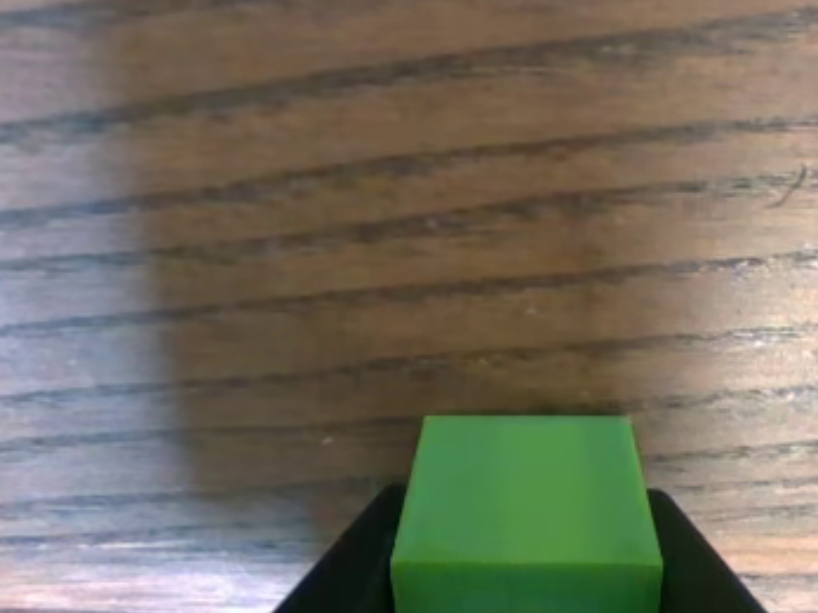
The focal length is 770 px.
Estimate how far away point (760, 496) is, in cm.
10.5
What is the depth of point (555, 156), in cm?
8.8
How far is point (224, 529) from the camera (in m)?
0.10
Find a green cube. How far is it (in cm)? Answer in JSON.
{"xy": [527, 550], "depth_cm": 7.4}
